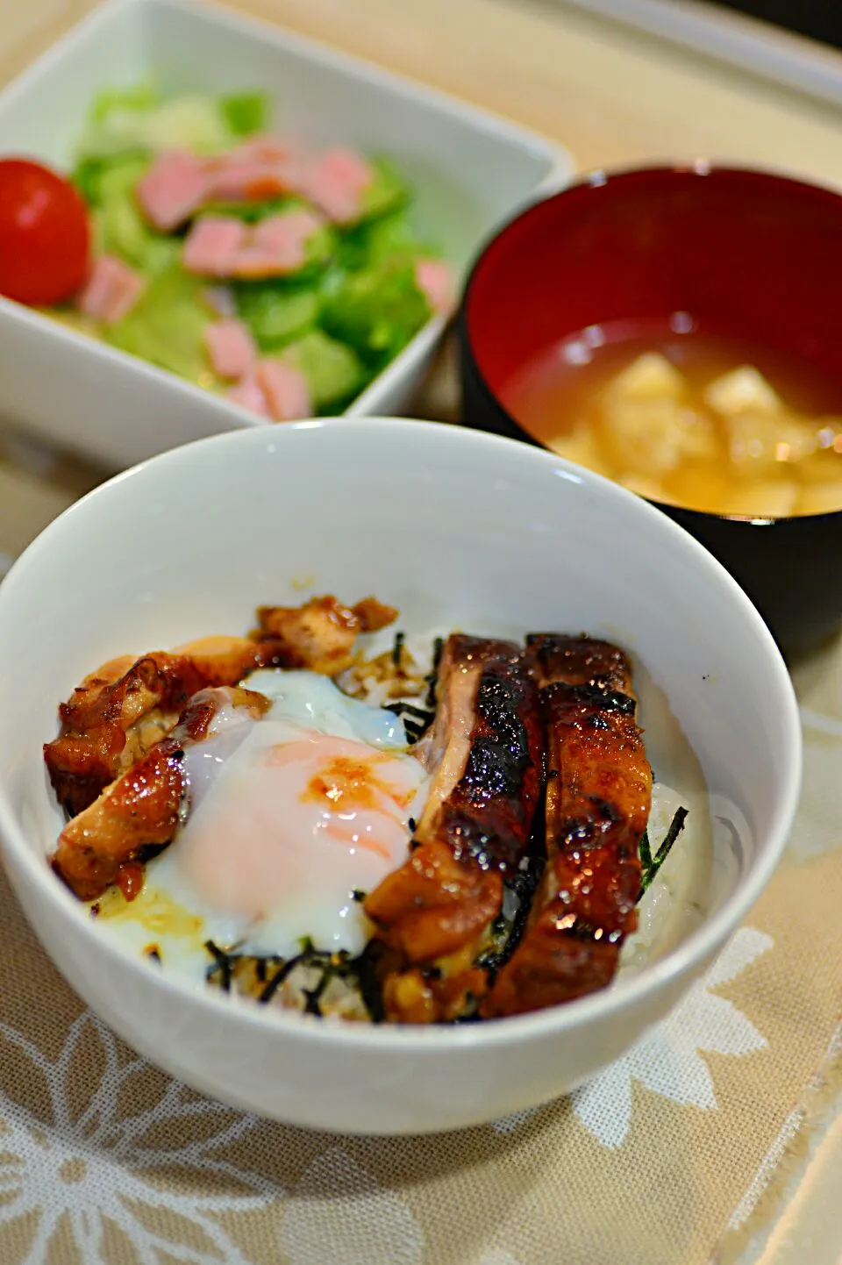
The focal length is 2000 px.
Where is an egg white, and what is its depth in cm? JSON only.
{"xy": [283, 820], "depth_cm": 34.1}
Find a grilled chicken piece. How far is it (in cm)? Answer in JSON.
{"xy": [583, 829], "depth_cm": 33.9}
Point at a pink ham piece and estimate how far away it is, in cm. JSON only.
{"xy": [249, 246], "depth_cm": 51.9}
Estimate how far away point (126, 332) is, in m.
0.510
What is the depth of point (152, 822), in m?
0.341
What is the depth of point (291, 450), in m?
0.385
